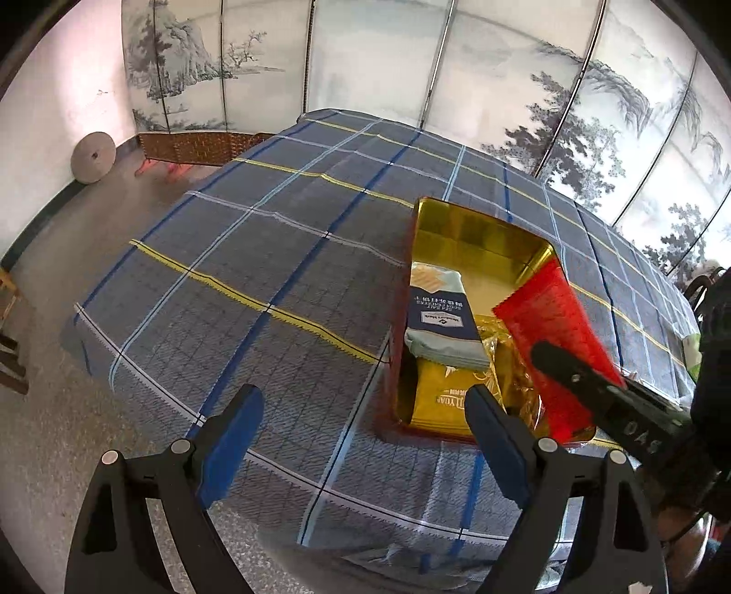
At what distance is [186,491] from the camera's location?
0.050 m

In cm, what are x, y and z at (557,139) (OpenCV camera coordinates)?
(70.6, -62.6, 70.2)

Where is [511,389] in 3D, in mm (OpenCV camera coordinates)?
(115, 62, 192)

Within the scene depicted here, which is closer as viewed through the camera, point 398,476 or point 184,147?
point 398,476

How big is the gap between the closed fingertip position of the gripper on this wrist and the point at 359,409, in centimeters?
7.2

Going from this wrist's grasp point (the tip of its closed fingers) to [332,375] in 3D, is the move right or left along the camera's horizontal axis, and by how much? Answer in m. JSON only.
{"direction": "left", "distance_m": 0.023}

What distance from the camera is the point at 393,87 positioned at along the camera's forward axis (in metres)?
0.812

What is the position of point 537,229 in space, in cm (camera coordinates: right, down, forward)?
(28.2, -13.1, 38.1)

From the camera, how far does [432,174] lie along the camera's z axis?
413 millimetres

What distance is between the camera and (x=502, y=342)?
0.209 meters

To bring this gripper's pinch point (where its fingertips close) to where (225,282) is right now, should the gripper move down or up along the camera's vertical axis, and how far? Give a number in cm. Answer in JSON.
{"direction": "up", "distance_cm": 6.1}

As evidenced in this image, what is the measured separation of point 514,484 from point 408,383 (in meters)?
0.110

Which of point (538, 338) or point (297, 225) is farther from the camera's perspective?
point (297, 225)

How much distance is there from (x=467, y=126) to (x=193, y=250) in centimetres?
103.9

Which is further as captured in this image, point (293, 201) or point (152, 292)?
point (293, 201)

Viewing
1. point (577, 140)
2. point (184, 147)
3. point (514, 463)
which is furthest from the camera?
point (184, 147)

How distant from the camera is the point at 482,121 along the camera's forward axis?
0.804 m

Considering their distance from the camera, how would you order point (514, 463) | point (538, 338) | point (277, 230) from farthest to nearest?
point (277, 230) → point (538, 338) → point (514, 463)

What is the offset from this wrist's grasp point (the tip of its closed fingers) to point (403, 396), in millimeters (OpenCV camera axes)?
(24, 18, 36)

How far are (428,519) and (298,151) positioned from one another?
499mm

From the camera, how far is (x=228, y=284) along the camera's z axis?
0.238 metres

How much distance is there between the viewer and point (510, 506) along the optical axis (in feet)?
0.515

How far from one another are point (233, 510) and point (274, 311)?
0.161 metres

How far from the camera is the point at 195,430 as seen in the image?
0.164 m

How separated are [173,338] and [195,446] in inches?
6.85

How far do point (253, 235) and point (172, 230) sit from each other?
11.2cm

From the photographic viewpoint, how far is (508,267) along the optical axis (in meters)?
0.307
